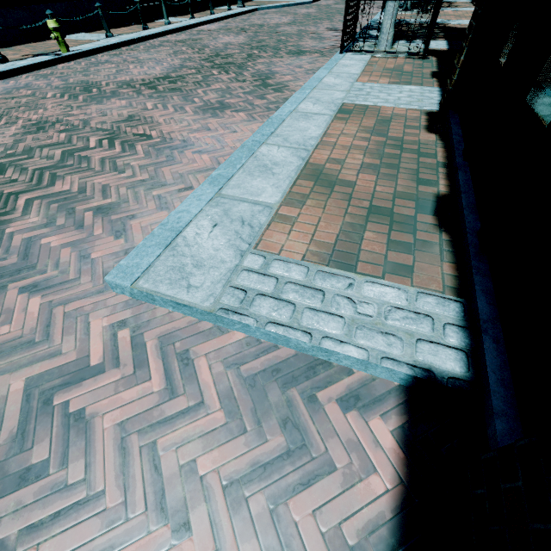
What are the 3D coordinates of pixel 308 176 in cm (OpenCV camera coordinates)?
(36, -106, 296)

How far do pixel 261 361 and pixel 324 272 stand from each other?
76 centimetres

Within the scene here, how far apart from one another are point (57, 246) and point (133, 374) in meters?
1.60

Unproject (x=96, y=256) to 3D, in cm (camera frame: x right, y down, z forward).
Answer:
(-154, -17, 237)

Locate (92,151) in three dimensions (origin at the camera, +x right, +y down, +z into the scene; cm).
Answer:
(-251, -170, 378)

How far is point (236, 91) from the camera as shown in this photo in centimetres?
552

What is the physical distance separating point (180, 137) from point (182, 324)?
3.29 m

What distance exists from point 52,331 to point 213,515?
1.56m

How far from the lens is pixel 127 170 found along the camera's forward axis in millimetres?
3408

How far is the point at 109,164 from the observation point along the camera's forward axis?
3.53m

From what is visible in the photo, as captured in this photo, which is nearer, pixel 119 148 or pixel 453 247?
pixel 453 247

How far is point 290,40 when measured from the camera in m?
9.44

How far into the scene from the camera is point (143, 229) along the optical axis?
8.55ft

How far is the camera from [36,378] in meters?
1.66

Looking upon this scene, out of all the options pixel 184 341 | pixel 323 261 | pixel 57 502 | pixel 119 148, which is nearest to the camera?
pixel 57 502

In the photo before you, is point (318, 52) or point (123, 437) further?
point (318, 52)

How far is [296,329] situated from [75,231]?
7.72 feet

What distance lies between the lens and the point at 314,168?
10.1ft

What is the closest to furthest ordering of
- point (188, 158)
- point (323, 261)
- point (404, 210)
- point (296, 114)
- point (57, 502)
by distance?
point (57, 502), point (323, 261), point (404, 210), point (188, 158), point (296, 114)

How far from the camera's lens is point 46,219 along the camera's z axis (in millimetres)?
2754

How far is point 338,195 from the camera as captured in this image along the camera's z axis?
269 cm

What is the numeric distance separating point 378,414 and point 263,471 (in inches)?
25.9

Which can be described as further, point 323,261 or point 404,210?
point 404,210
